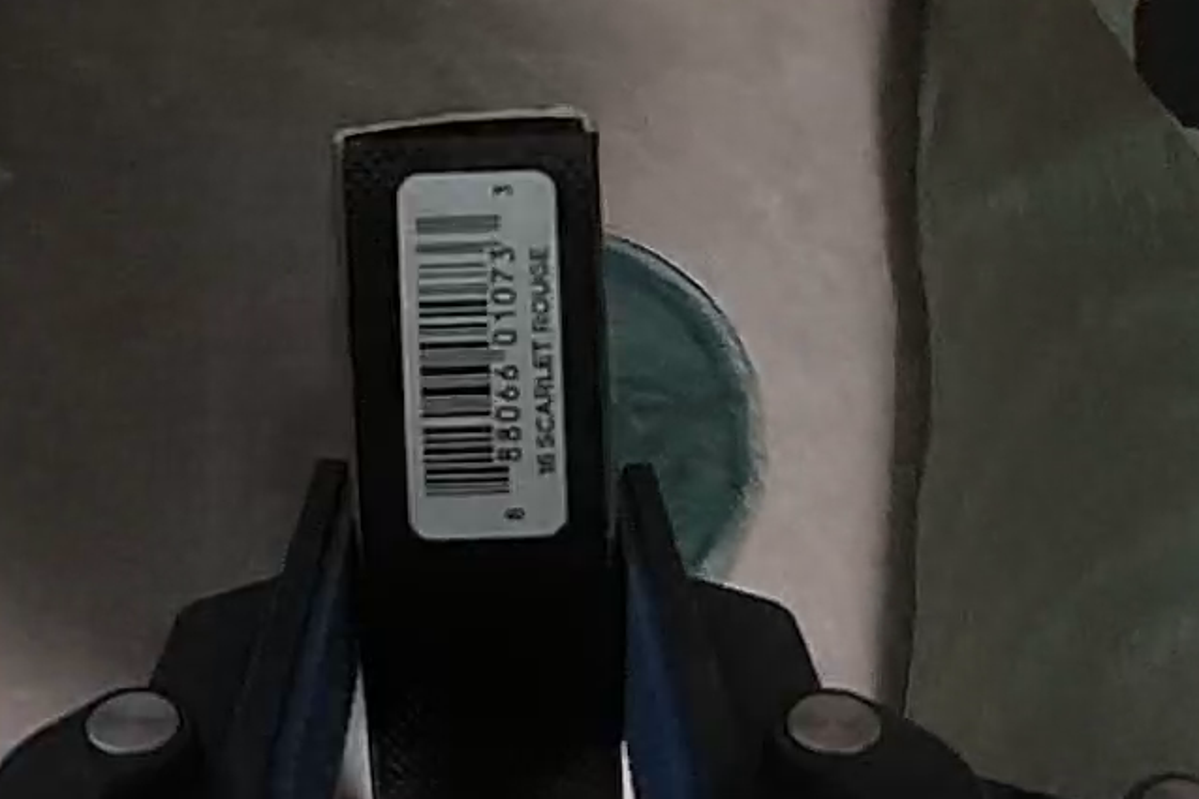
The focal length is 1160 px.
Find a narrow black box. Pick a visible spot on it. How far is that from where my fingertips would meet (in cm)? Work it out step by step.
Where the fingertips would meet: pixel (481, 545), depth ~ 13.1 cm
Narrow black box: pixel (474, 222), depth ~ 10.4 cm
Forward = object depth - fingertip depth = 10.4 - 13.1 = -2.7 cm
Right of the fingertips ~ -0.1 cm
Down from the fingertips ~ -3.7 cm
Distance = sqrt(forward**2 + right**2 + down**2) = sqrt((-2.7)**2 + (-0.1)**2 + (-3.7)**2) = 4.6 cm
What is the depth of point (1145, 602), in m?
0.59
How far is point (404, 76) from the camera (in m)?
0.93
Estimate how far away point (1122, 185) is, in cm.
65.6
